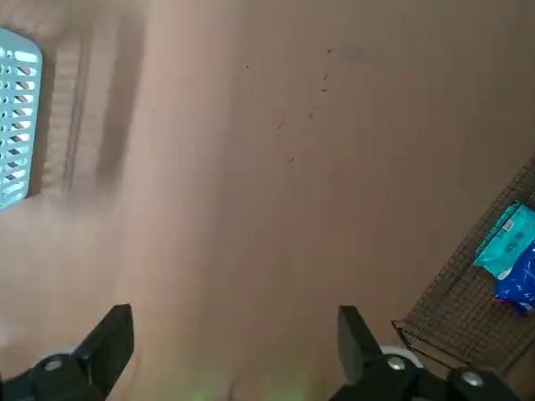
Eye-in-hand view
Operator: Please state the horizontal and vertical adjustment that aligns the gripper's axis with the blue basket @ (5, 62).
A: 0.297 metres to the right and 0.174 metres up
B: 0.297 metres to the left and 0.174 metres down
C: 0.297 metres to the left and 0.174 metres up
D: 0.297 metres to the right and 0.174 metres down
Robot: C
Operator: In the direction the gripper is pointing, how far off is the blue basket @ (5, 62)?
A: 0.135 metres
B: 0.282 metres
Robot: B
